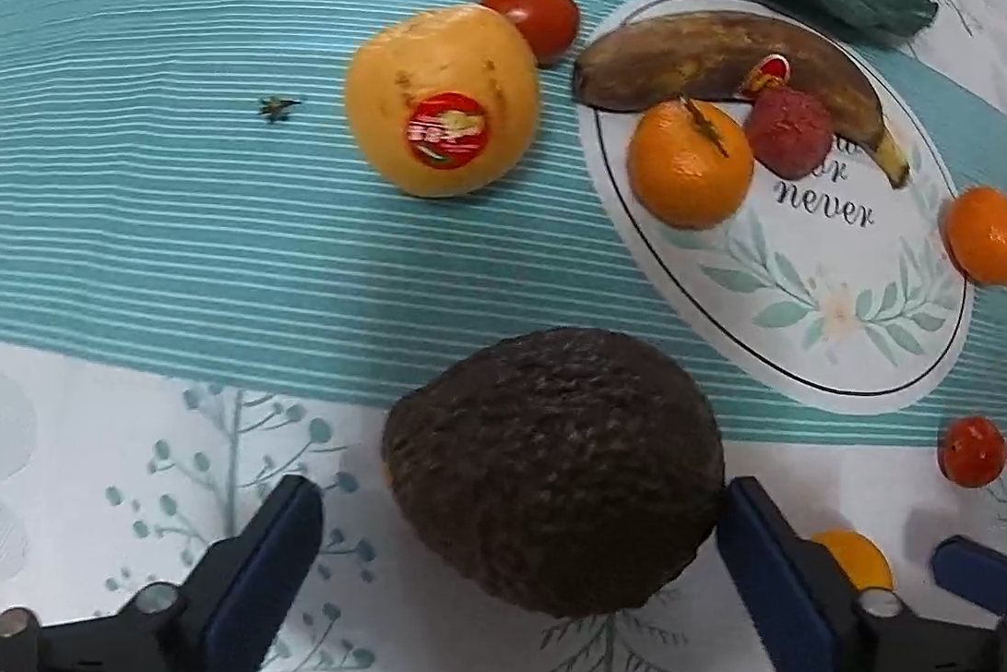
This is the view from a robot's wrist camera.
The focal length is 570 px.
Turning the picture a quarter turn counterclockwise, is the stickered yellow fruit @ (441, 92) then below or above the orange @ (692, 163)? below
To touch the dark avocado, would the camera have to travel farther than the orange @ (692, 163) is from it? no
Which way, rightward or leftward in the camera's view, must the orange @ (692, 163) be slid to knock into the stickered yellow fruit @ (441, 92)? leftward
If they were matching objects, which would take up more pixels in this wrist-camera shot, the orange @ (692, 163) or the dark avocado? the dark avocado
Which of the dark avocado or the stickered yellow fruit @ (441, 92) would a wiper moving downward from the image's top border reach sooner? the stickered yellow fruit
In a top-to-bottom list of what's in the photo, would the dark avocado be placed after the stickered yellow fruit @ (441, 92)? yes
